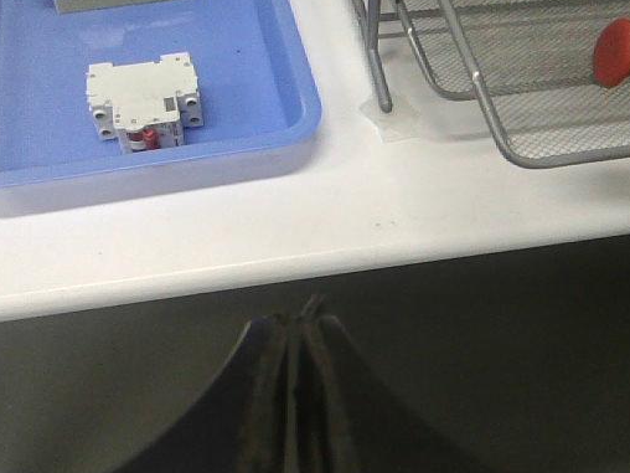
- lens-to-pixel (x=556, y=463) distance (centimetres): 104.2
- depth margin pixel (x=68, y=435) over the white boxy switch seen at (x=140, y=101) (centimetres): 65.4
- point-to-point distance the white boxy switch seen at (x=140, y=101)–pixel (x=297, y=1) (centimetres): 19.9
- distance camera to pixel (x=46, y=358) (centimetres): 110.0
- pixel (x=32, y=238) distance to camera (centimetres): 39.7
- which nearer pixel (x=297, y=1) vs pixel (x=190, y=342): pixel (x=297, y=1)
